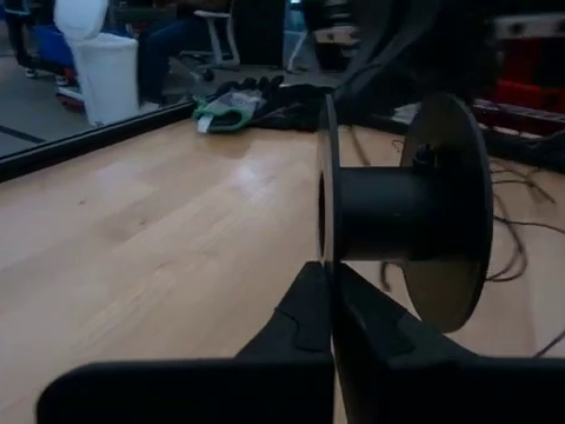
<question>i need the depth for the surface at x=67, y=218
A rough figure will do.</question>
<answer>Approx. 340 mm</answer>
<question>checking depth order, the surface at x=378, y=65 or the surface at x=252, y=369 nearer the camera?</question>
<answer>The surface at x=252, y=369</answer>
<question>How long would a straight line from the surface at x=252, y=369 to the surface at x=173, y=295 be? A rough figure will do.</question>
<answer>Approx. 248 mm</answer>
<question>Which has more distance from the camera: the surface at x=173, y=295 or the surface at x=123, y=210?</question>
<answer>The surface at x=123, y=210</answer>
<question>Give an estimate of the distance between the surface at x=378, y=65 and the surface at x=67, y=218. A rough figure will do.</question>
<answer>Approx. 291 mm</answer>
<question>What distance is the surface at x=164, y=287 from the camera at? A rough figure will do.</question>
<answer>Approx. 273 mm</answer>
